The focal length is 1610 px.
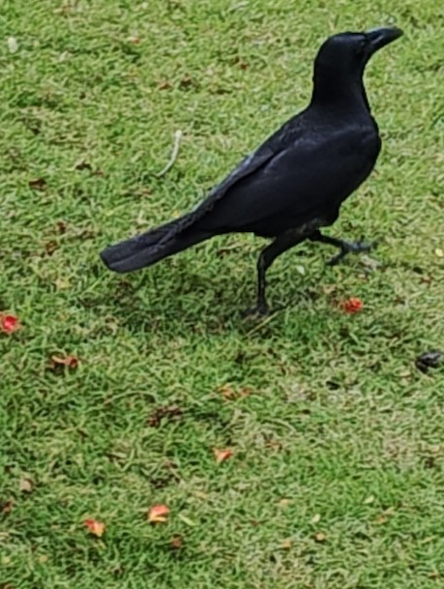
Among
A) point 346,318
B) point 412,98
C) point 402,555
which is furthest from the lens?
point 412,98

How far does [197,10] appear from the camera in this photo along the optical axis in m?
5.07

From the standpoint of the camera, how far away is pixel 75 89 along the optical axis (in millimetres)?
4648

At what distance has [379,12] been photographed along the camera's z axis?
16.6 feet

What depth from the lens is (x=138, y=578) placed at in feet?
10.3

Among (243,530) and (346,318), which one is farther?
(346,318)

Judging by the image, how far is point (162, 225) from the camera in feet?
12.5

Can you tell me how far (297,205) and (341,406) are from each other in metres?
0.47

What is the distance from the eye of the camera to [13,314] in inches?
149

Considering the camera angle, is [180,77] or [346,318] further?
[180,77]

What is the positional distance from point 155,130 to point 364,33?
862 millimetres

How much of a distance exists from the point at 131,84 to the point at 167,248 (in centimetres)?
114

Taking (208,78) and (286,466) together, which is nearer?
(286,466)

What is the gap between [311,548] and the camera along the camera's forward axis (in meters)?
3.24

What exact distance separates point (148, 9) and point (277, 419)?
1.92m

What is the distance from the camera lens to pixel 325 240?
3922 mm

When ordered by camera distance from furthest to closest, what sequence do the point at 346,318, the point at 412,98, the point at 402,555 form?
the point at 412,98, the point at 346,318, the point at 402,555

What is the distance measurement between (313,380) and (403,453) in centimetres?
30

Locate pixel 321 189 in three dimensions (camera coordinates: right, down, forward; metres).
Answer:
(0.23, -0.24, 3.70)

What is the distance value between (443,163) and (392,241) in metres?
0.41

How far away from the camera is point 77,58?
4.78m

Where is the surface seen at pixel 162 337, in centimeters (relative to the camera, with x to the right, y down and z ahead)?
(-14, 10, 376)

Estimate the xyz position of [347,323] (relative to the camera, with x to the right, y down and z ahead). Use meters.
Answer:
(0.30, 0.07, 3.85)
